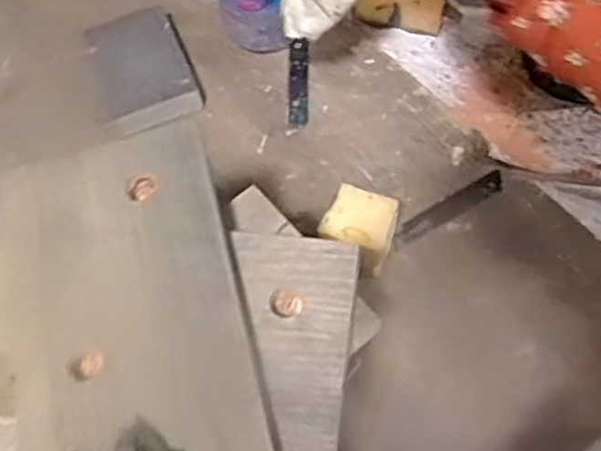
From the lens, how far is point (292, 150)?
0.554 metres

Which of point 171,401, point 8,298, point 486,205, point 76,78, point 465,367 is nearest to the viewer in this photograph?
point 171,401

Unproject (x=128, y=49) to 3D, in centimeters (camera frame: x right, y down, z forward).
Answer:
(-14.0, -14.4, 57.9)

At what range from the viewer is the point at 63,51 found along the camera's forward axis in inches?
23.93

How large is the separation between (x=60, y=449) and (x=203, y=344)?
0.066 meters

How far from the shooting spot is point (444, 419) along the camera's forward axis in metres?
0.451

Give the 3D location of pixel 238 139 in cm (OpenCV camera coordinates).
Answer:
(-5.0, -6.9, 56.5)

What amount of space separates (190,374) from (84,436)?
0.046 m

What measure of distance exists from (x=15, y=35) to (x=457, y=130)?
394 mm

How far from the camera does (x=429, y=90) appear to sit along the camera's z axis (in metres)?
0.573

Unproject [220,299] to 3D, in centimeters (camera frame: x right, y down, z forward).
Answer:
(-3.3, 3.1, 29.2)

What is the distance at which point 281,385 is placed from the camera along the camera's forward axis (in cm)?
28.8

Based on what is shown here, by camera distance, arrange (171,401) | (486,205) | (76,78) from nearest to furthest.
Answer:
(171,401) < (486,205) < (76,78)

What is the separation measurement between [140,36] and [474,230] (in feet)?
1.030

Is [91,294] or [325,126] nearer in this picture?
[91,294]

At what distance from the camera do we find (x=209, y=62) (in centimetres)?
60.5

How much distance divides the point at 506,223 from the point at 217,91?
26.0cm

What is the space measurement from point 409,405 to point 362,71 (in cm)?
28.0

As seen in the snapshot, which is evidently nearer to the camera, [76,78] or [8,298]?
[8,298]

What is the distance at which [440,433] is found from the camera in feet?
1.468

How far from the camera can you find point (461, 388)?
1.507 feet

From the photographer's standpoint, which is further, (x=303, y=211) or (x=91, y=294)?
(x=303, y=211)

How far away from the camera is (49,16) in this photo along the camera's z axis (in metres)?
0.634
